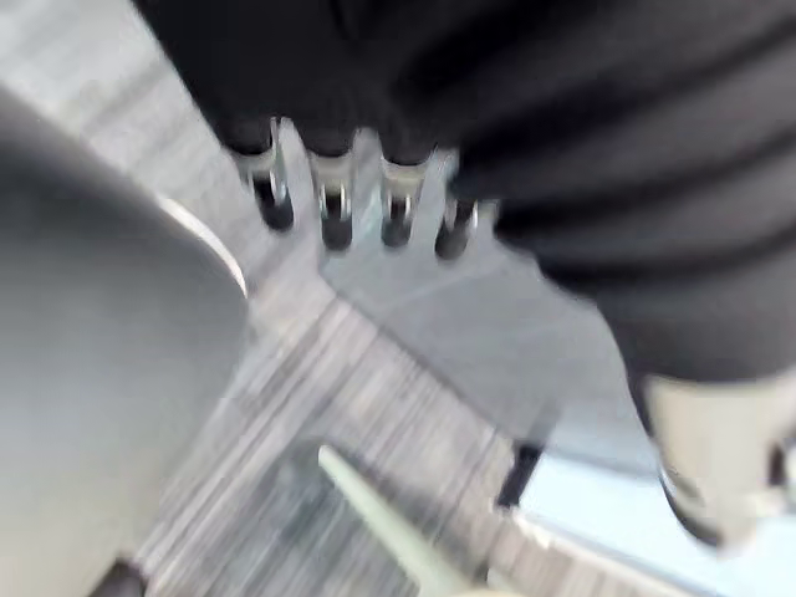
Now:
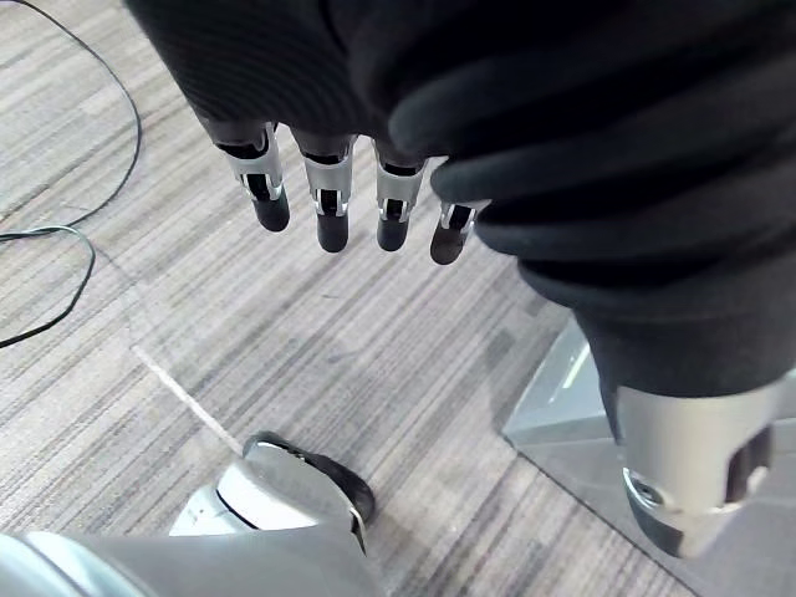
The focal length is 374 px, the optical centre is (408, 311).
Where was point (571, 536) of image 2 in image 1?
[373, 355]
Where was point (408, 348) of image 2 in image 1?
[235, 201]
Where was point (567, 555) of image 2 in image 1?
[369, 370]
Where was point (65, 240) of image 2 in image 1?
out of view
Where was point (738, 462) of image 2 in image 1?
on the gripper
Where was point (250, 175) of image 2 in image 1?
on the gripper
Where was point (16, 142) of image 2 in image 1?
out of view
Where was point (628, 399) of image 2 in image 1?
on the gripper
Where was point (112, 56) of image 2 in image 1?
out of view
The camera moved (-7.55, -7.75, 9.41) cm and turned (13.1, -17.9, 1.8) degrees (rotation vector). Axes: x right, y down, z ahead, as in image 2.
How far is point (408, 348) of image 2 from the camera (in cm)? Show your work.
Same point in image 1: (235, 201)
Lens distortion: small
Without the rotation = (235, 201) rotated by (-13.1, 17.9, -1.8) degrees = (365, 299)
Parallax in y = 299 - 348 = -49 px
Pixels from centre = 299 - 311 = -12 px
Depth = (focal length * move down - pixels from centre * move ahead) / parallax = (374 * (-7.75) - (-12) * 9.41) / (-49) = (-2898.5 - (-112.92)) / (-49) = -2785.58 / (-49) = 56.8 cm
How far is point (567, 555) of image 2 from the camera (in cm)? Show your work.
Same point in image 1: (369, 370)
Lens distortion: small
Without the rotation = (369, 370) rotated by (-13.1, 17.9, -1.8) degrees = (493, 465)
Parallax in y = 465 - 555 = -90 px
Pixels from centre = 465 - 311 = 154 px
Depth = (focal length * move down - pixels from centre * move ahead) / parallax = (374 * (-7.75) - 154 * 9.41) / (-90) = (-2898.5 - 1449.14) / (-90) = -4347.64 / (-90) = 48.3 cm
